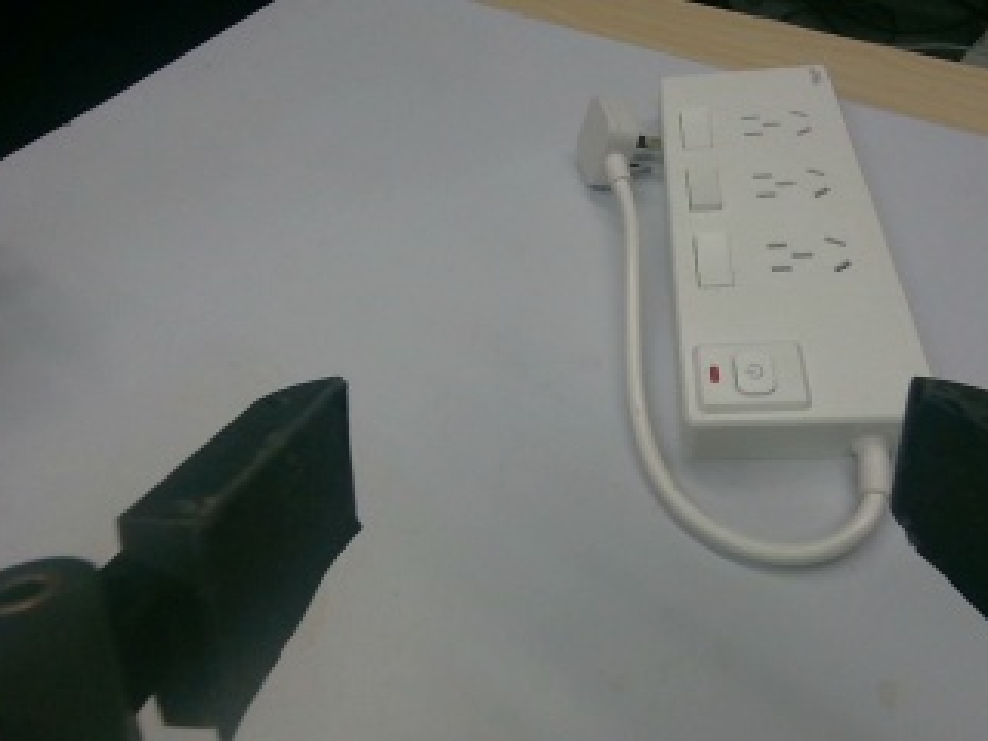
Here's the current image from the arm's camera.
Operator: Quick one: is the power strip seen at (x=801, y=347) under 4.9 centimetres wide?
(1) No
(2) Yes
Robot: 1
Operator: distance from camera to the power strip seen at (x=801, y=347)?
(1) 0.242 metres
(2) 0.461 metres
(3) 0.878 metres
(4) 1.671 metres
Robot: 1
